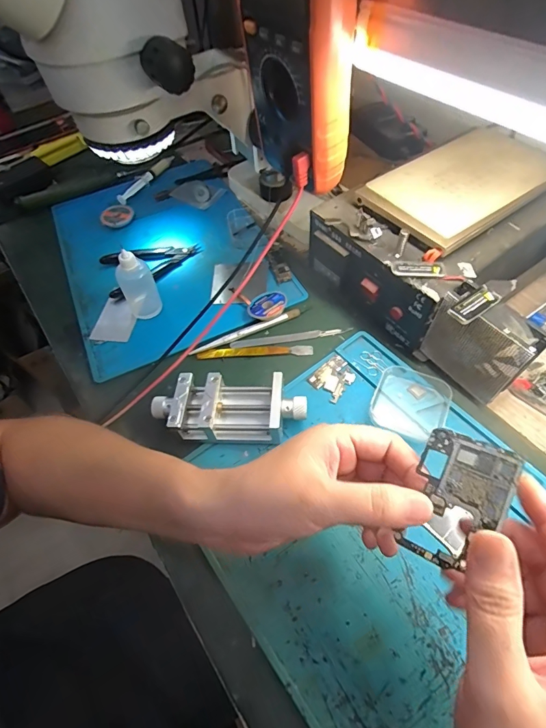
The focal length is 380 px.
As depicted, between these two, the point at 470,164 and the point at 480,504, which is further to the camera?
the point at 470,164

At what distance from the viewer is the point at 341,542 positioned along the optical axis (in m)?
0.294

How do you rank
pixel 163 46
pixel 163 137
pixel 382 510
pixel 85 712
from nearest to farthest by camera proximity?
pixel 382 510 → pixel 163 46 → pixel 163 137 → pixel 85 712

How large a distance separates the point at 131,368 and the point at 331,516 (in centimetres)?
28.5

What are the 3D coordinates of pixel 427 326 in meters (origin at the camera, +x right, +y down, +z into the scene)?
(0.141, -0.035, 0.349)

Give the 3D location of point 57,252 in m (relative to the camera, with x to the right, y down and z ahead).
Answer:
(-0.292, -0.151, 0.517)

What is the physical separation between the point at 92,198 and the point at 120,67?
331mm

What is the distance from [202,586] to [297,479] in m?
0.143

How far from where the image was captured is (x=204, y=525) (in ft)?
0.728

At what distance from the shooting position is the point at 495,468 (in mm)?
204

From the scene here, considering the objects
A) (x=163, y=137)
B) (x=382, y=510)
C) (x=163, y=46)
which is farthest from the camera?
(x=163, y=137)

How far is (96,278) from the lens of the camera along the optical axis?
1.583ft

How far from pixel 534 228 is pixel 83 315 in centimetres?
48.2

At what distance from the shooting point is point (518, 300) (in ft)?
1.399

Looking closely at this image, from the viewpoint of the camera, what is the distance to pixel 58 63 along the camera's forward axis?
0.967 ft

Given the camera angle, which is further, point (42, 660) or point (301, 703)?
point (42, 660)

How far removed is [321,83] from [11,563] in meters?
1.356

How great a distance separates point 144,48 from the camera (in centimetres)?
28.6

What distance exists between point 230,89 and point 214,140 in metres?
0.313

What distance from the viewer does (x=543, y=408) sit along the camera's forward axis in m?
0.349

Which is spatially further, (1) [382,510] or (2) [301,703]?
(2) [301,703]

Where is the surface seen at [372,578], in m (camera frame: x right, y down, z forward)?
(0.073, 0.158, 0.281)

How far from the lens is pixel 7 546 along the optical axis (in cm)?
109.1
